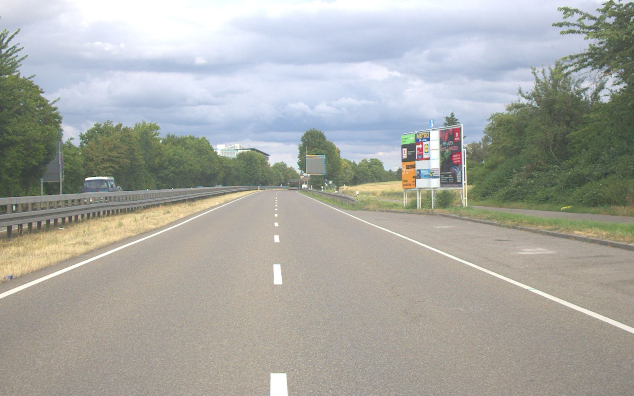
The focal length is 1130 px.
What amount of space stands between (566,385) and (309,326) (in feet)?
13.2

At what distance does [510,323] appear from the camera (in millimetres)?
11993

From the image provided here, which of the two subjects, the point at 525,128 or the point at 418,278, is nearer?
the point at 418,278

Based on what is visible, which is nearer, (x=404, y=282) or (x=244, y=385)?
(x=244, y=385)

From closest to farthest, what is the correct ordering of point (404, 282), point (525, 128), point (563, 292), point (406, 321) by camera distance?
point (406, 321)
point (563, 292)
point (404, 282)
point (525, 128)

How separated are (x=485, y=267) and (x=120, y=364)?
453 inches

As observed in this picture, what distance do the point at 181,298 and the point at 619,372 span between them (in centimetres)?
706

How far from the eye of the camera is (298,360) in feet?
31.5

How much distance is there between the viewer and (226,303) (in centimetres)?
1411

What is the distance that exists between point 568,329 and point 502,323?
76cm

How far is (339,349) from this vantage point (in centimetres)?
1031

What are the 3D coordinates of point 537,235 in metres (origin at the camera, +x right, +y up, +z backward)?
(6.00, -1.10, -30.48)

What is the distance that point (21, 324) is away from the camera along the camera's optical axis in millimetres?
11975

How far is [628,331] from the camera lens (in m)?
11.3

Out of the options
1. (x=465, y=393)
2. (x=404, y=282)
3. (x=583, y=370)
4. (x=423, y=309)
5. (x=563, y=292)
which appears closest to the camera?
(x=465, y=393)

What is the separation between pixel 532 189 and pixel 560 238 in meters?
32.7

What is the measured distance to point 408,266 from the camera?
66.0 ft

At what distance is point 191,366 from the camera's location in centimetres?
924

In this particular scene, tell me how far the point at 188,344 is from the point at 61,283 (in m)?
6.66

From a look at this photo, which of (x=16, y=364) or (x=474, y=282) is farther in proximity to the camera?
(x=474, y=282)

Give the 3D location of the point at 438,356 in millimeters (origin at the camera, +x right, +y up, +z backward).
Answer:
(1083, -1415, -9915)

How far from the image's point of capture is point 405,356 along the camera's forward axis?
9792 mm

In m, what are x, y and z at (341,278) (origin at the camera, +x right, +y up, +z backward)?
(0.42, -1.32, -17.87)
